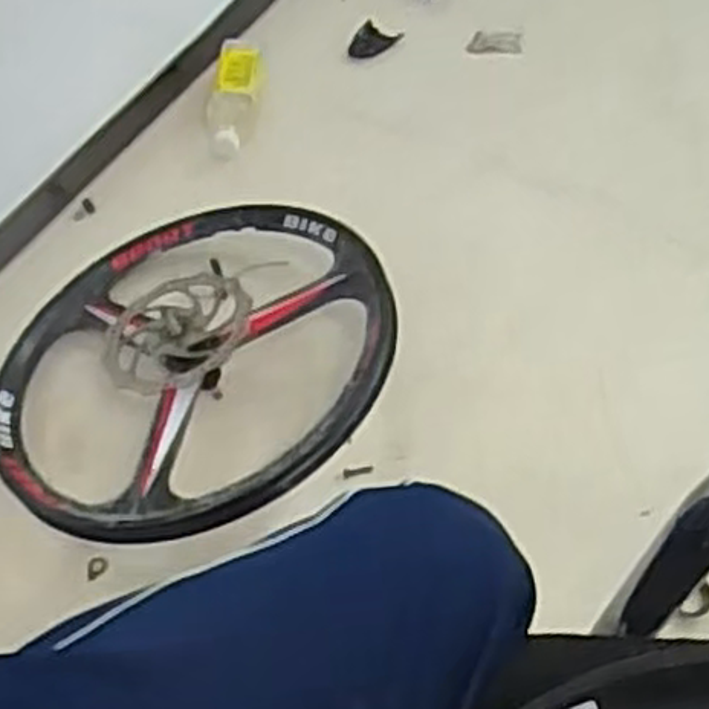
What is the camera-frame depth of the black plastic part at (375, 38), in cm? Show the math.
Opposite edges: (357, 29), (394, 45)
Real size across the line of sight ≈ 5.5 cm
Apparent size = √((394 - 357)² + (45 - 29)²) = 40 px
Focal length ≈ 1090 px
Distance = focal length · real size / apparent size = 1090 · 5.5 / 40 = 149.9 cm
